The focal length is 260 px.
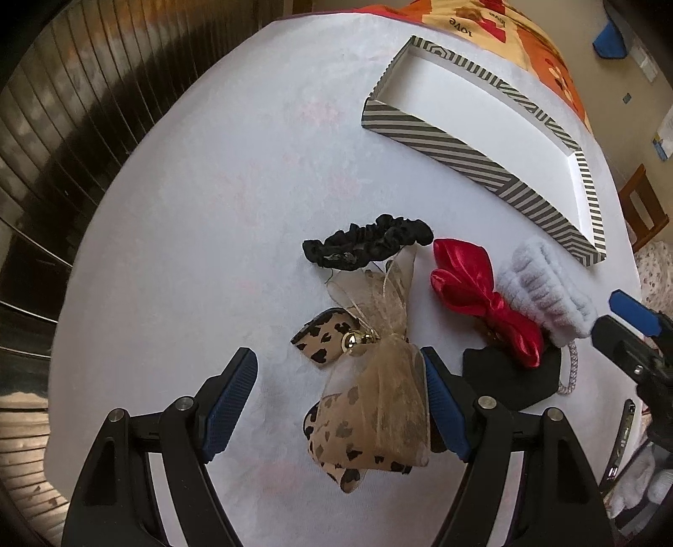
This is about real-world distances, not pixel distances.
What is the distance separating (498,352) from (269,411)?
14.1 cm

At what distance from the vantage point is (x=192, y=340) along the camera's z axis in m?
0.134

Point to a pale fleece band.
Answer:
[543, 290]

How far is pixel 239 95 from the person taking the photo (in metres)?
0.201

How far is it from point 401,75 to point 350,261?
0.291m

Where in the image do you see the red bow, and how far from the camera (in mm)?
(480, 295), 133 mm

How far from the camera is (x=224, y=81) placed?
0.677 feet

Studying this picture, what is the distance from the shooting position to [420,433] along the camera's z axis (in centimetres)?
7.9

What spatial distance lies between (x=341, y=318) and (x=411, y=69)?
337mm

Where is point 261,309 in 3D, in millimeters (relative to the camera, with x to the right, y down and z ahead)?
(-44, 16, 147)

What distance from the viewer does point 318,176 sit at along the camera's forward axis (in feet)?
0.592

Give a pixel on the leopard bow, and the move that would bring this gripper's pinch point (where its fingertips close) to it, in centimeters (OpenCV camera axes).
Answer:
(362,404), offset (0.9, 0.9, -4.6)

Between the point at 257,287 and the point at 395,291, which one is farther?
the point at 257,287

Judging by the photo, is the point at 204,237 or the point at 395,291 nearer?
the point at 395,291

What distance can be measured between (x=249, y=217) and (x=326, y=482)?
0.176m

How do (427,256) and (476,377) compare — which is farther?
(427,256)

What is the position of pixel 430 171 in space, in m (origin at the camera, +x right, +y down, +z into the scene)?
(0.083, -0.097, 0.201)

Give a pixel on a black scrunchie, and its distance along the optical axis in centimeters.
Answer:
[370, 242], 14.2 centimeters

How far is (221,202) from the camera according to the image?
0.534ft

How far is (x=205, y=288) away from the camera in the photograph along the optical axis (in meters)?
0.144

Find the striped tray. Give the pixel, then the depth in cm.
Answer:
(425,137), 18.9 cm

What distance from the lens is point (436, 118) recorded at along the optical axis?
231 millimetres
